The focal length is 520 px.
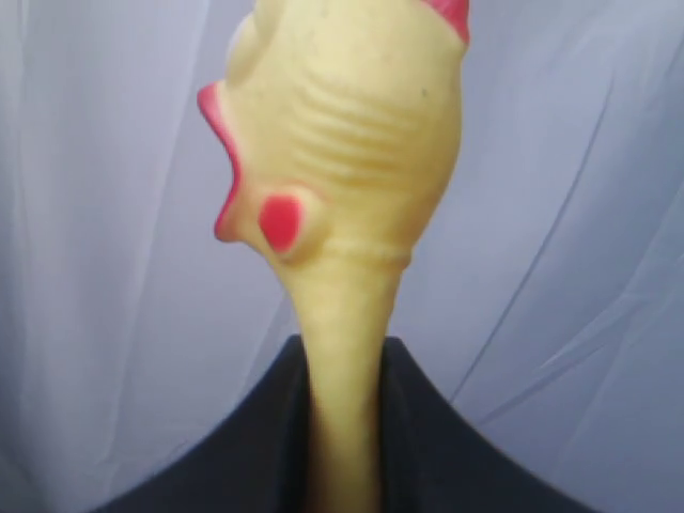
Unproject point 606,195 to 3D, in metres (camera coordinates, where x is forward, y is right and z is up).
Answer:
(0.420, 0.211, 0.030)

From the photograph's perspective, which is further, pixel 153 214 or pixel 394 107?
pixel 153 214

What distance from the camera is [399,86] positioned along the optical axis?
94 mm

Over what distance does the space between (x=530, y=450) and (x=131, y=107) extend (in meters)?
0.46

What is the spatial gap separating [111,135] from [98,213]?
61mm

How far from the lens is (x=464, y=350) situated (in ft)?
1.51

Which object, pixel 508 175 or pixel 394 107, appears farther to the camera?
pixel 508 175

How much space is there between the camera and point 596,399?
1.604 ft

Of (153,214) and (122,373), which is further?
(122,373)

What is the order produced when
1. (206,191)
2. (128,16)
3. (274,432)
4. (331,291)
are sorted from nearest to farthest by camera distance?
1. (274,432)
2. (331,291)
3. (128,16)
4. (206,191)

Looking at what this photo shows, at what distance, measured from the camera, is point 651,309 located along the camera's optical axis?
18.09 inches

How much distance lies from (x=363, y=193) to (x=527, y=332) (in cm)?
40.5

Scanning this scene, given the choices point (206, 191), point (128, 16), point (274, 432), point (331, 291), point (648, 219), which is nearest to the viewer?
point (274, 432)

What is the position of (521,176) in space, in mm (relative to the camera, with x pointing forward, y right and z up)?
(411, 140, 43)

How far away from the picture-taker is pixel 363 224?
100mm

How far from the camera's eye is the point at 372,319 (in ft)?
0.33

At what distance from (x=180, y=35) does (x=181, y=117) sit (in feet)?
0.18

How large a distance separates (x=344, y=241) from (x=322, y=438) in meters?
0.04

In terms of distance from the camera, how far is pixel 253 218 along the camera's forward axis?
0.352ft

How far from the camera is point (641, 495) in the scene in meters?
0.53

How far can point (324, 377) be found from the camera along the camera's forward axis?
10.1 cm

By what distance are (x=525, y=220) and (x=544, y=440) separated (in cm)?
22.6

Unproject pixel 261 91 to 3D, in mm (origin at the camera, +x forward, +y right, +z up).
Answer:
(102, -15, 27)
